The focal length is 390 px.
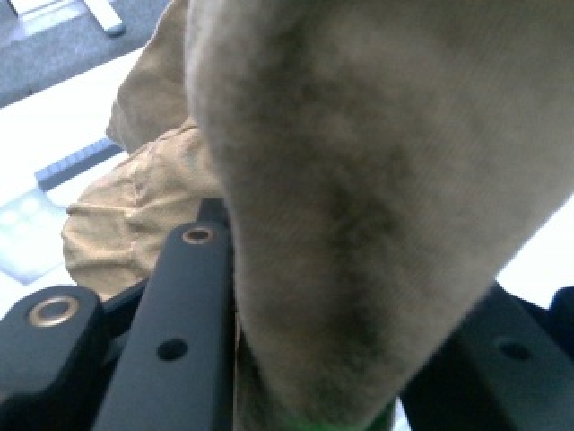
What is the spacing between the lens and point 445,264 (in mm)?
53

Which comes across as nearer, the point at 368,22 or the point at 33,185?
the point at 368,22

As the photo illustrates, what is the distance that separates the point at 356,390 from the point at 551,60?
52mm

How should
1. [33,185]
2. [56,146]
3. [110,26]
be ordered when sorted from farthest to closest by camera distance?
[110,26], [56,146], [33,185]

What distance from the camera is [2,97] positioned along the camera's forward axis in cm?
128.0

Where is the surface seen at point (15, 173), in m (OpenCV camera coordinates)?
(-0.238, -0.037, 0.325)

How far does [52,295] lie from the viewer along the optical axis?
0.066 metres

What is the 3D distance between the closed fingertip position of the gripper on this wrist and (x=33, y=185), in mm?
237

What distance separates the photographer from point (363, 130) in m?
0.050

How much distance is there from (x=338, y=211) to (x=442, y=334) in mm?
25

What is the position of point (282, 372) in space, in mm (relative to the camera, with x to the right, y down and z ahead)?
(-1, 26, 64)

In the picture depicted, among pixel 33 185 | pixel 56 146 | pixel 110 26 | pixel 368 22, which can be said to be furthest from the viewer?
pixel 110 26

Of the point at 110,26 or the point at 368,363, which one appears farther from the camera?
the point at 110,26

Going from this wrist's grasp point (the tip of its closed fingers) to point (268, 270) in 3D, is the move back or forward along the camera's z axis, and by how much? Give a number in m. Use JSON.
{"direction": "back", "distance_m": 0.048}

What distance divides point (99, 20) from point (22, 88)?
40.2 cm

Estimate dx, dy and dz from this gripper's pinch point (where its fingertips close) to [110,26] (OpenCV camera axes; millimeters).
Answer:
(-675, -720, 1337)

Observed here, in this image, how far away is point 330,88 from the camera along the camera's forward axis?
4.9 centimetres

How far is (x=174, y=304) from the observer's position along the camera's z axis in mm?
63

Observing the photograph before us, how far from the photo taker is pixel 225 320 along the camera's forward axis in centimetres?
6.2

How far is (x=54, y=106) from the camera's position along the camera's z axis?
367 mm

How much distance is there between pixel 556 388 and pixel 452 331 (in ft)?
0.046

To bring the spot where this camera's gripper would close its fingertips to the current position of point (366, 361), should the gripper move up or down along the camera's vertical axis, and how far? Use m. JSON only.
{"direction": "down", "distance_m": 0.027}

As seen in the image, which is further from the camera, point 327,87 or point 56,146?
point 56,146

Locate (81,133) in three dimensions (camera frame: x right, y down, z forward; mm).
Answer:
(-193, -77, 354)

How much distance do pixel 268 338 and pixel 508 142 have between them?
44 millimetres

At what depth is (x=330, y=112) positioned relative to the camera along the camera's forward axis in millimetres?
50

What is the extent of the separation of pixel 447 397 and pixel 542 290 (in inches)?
12.40
